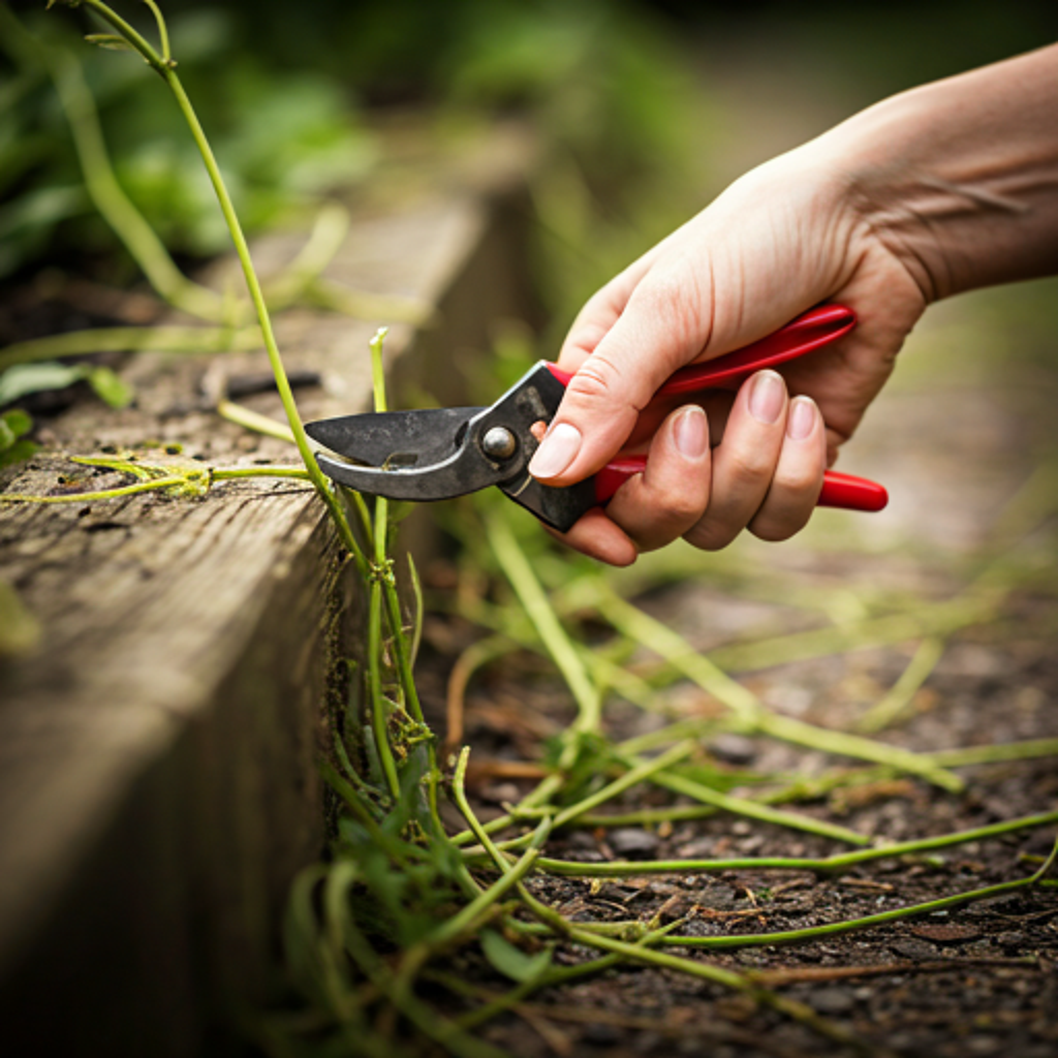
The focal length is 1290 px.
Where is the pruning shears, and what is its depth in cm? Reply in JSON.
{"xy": [517, 430], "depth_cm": 43.4}
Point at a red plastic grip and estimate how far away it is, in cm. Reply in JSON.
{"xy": [829, 494], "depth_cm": 46.4}
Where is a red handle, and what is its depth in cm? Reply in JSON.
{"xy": [742, 368], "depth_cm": 45.6}
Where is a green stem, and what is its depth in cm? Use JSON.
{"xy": [635, 949], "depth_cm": 37.4}
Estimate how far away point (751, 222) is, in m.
0.461
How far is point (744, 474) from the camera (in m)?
0.450
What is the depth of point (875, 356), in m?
0.508
